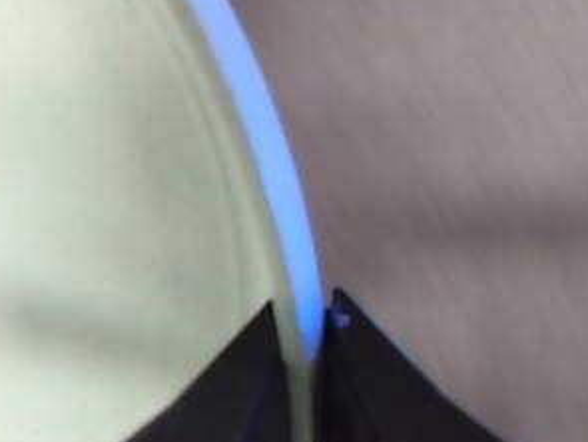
Of the spot at pixel x=276, y=146 and the spot at pixel x=262, y=289, the camera is farther from the spot at pixel x=262, y=289.
The 3D distance between the spot at pixel x=160, y=279 and the spot at pixel x=8, y=441 comes to 5.8 centimetres.
Relative to the camera, the spot at pixel x=367, y=44 is deeper than the spot at pixel x=290, y=241 by 17.3 centimetres.
Measured in 3D, the distance from the spot at pixel x=367, y=44 to the spot at pixel x=262, y=289 is 17.1 centimetres.
